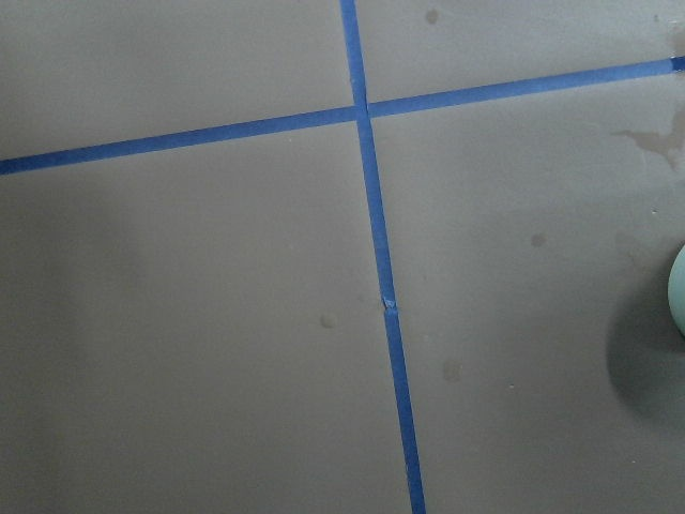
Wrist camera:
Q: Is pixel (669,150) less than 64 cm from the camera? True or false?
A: True
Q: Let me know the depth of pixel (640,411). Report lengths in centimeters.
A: 35.1 cm
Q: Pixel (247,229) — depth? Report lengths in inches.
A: 13.5 in
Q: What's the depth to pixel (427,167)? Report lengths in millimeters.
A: 340 mm
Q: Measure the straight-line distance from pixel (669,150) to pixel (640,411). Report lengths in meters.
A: 0.183 m
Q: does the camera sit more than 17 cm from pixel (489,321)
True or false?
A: True
